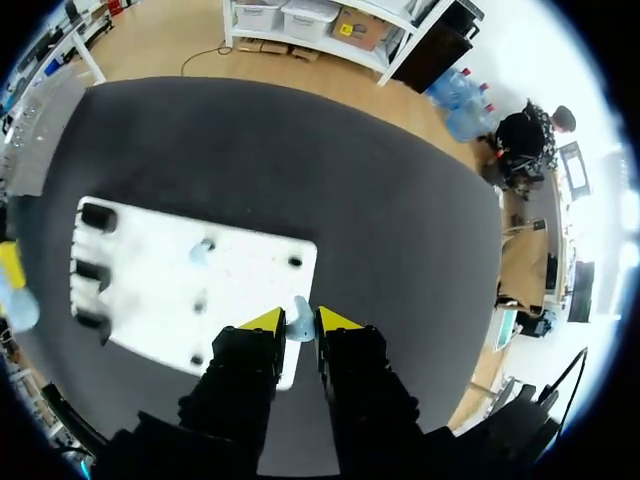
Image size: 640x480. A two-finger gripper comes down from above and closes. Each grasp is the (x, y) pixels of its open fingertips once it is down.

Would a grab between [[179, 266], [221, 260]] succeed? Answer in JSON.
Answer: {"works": true}

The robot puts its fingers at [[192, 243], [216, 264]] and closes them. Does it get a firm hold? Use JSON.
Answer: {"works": true}

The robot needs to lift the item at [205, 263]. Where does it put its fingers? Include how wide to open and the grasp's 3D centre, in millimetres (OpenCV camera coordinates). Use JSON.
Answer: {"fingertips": [[188, 241], [219, 268]], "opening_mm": 38, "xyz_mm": [-91, 19, 170]}

